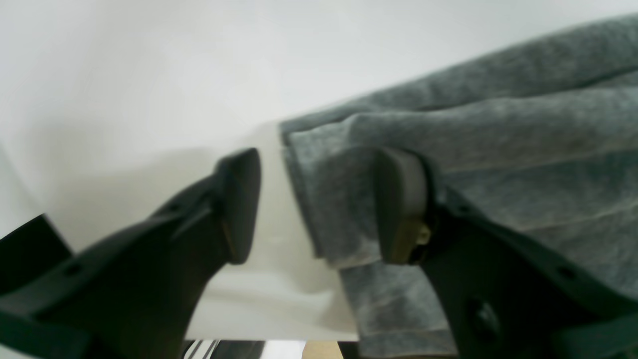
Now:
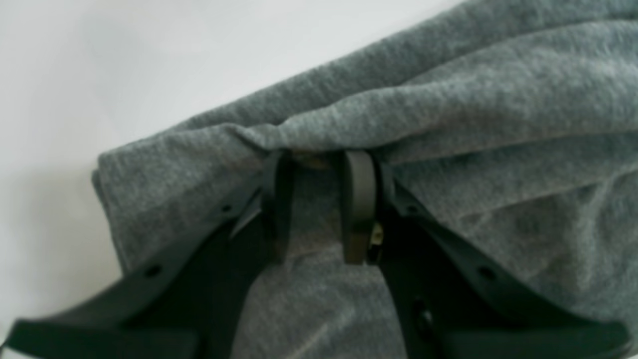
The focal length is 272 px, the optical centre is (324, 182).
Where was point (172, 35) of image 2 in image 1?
out of view
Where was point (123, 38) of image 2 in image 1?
out of view
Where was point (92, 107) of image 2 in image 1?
out of view
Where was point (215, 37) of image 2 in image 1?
out of view
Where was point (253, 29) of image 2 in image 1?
out of view
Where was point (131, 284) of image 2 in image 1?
on the gripper
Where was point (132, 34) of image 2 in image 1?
out of view
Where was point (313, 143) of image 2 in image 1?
moved
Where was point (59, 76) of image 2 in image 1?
out of view
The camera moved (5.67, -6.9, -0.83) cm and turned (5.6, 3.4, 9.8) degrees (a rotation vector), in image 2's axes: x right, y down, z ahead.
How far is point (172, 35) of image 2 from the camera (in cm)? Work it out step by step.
Same point in image 1: out of view, so can't triangulate
Depth ≈ 10.3 cm
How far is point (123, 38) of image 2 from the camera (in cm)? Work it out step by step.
Same point in image 1: out of view, so can't triangulate
Depth ≈ 10.5 cm
